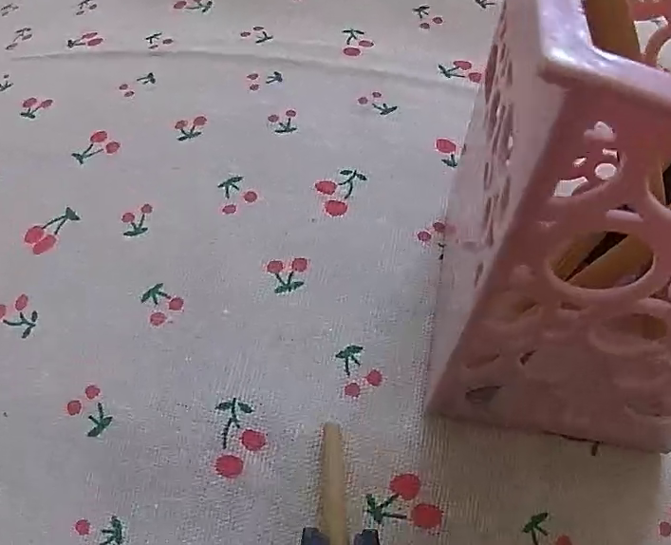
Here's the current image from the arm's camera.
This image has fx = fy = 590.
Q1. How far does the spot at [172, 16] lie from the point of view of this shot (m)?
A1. 0.221 m.

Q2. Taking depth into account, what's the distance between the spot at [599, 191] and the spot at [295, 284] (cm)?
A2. 9.6 cm.

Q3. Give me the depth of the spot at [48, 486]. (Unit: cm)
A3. 11.8 cm.

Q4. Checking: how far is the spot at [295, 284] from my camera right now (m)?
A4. 0.150 m.

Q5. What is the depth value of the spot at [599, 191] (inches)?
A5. 2.5 in.

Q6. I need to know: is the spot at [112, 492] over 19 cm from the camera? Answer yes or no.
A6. No.

